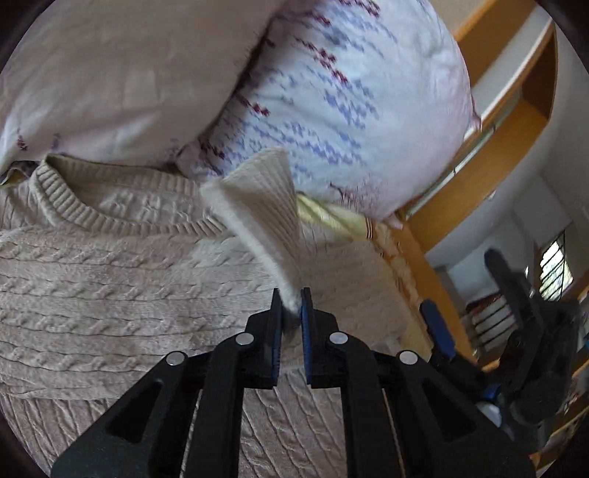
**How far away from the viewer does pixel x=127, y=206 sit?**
Roughly 16.3 centimetres from the viewpoint.

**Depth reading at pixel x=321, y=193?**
It's roughly 26.3 centimetres from the lens.

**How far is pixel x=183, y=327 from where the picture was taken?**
I'd estimate 14.9 centimetres.

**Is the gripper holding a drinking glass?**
No, it is not.

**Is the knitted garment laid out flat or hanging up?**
Laid out flat.

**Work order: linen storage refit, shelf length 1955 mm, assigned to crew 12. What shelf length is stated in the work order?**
1955 mm.

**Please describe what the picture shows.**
A black two-fingered gripper pinches part of a beige cable-knit sweater lying flat in front of white pillows, one of which bears blue and red markings.

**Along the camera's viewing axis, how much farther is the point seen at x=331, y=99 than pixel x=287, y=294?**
About 8.3 centimetres.

